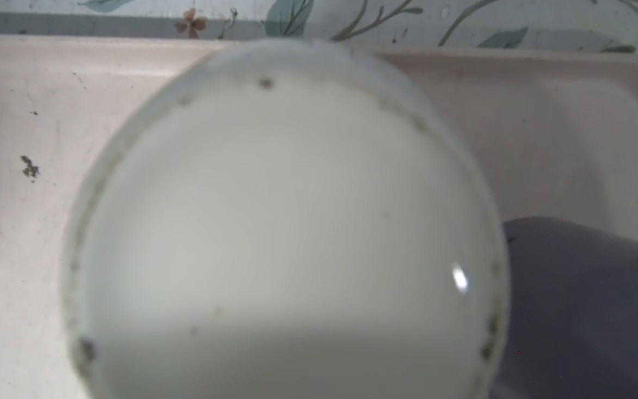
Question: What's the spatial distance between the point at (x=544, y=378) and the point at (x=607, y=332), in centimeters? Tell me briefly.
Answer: Going straight from the point at (x=544, y=378) to the point at (x=607, y=332) covers 1.7 cm.

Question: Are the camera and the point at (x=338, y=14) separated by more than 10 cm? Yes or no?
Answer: yes

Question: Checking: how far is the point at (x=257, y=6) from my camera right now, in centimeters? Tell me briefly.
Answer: The depth of the point at (x=257, y=6) is 14.0 cm.

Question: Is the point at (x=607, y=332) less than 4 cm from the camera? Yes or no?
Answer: no

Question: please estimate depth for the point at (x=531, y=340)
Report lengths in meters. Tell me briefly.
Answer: The z-distance from the camera to the point at (x=531, y=340) is 0.095 m.

